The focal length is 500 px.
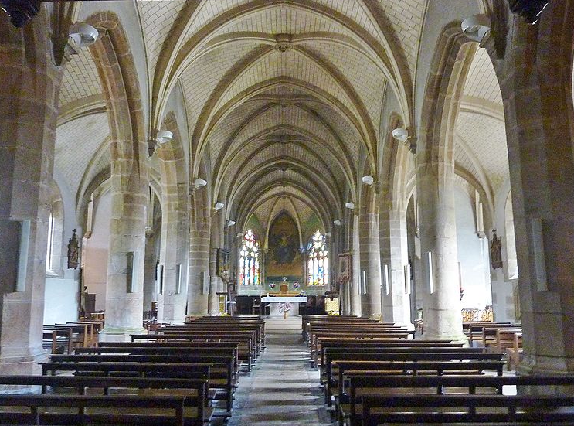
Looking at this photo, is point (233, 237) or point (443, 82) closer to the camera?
point (443, 82)

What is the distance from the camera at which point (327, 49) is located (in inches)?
617

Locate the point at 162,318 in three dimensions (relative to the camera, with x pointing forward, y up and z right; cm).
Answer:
(1644, -345, -408)

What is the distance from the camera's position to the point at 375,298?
18.6 meters

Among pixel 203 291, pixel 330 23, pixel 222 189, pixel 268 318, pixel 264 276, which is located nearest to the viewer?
pixel 330 23

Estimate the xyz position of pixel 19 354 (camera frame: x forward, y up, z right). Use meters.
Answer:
(6.07, -1.72, -3.26)

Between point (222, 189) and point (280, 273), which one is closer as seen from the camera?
point (222, 189)

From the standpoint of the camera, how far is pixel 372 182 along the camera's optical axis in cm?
1690

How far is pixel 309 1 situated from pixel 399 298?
9.17 meters

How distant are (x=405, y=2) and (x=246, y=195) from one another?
73.3ft

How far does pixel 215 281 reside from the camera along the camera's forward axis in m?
24.2

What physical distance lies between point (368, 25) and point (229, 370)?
976 centimetres

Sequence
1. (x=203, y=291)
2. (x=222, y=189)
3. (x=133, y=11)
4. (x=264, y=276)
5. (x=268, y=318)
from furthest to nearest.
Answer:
1. (x=264, y=276)
2. (x=268, y=318)
3. (x=222, y=189)
4. (x=203, y=291)
5. (x=133, y=11)

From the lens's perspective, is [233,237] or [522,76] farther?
[233,237]

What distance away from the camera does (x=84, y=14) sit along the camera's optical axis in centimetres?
833

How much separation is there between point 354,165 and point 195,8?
11.5 metres

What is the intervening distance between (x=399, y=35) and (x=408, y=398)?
1073 centimetres

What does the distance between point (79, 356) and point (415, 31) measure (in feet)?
33.0

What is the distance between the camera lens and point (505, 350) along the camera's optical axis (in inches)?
496

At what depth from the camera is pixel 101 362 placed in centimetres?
604

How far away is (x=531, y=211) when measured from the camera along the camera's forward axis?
6.36 meters

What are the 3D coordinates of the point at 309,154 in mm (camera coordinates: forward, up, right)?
(27419, 3194, 1217)

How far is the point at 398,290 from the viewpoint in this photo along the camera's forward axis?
52.5 feet
